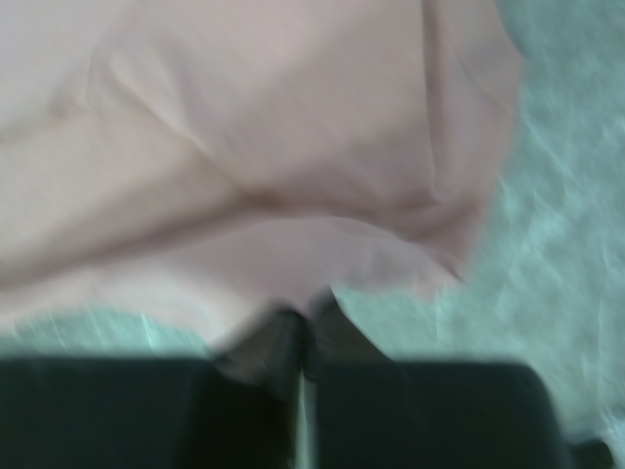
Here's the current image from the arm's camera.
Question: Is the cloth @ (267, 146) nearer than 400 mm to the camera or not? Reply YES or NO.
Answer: YES

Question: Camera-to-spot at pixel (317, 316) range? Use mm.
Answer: ~102 mm

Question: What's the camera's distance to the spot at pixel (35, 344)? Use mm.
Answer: ~329 mm

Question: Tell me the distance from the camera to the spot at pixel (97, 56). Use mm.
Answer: ~242 mm

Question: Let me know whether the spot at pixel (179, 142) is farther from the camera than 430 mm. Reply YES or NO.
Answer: NO

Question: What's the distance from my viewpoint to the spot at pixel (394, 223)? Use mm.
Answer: ~260 mm

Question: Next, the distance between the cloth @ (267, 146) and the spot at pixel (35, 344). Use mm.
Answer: ~254 mm

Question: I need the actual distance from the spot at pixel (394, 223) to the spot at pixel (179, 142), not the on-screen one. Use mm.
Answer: ~148 mm

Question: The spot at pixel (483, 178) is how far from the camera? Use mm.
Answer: ~251 mm

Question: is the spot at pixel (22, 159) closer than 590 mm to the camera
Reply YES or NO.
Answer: YES

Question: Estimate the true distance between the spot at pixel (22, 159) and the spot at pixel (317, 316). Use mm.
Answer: ~265 mm

